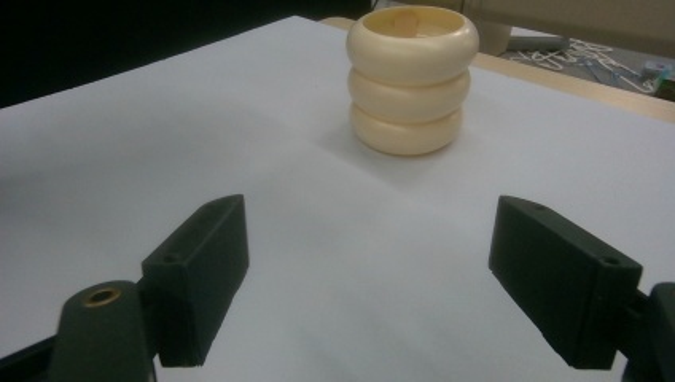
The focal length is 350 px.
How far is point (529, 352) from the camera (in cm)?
17.8
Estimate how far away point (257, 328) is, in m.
0.195
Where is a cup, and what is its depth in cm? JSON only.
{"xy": [413, 78], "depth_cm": 24.8}
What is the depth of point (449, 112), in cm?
27.3
